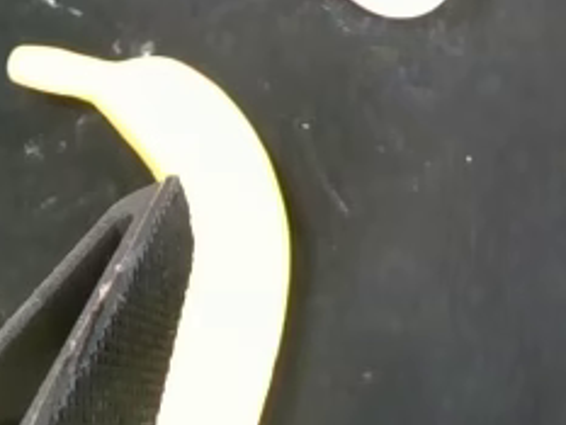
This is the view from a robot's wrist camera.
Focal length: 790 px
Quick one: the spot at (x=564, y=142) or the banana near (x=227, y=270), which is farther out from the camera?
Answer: The spot at (x=564, y=142), I'd say.
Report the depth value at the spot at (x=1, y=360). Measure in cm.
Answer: 8.5 centimetres from the camera.
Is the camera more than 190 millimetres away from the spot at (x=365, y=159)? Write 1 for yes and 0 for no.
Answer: 1
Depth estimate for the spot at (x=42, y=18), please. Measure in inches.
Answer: 11.2 inches or so.
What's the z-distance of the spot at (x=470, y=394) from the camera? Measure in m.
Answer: Roughly 0.265 metres.
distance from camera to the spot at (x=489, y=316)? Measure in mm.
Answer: Its depth is about 276 millimetres.
